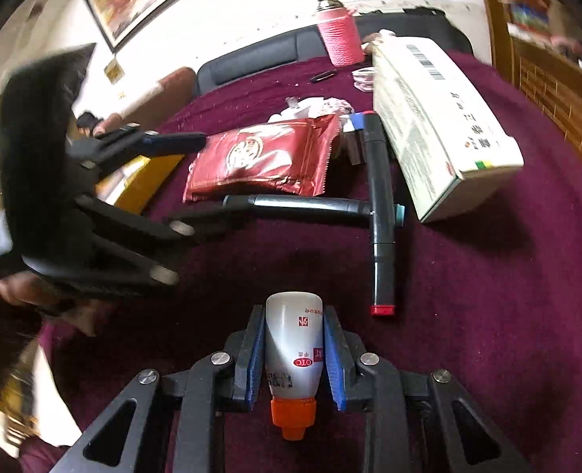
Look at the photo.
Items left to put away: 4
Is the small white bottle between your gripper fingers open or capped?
It is capped.
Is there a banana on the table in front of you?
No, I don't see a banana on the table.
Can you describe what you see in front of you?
I see a table covered in dark maroon cloth, with a small white bottle between my gripper fingers. Beyond it are two dark markers, a shiny red packet and a white carton. Another black gripper reaches in from the left, and a pink container stands at the back.
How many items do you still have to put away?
I still have 4 items to put away.
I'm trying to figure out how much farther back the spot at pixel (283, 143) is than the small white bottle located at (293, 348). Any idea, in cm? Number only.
9.3
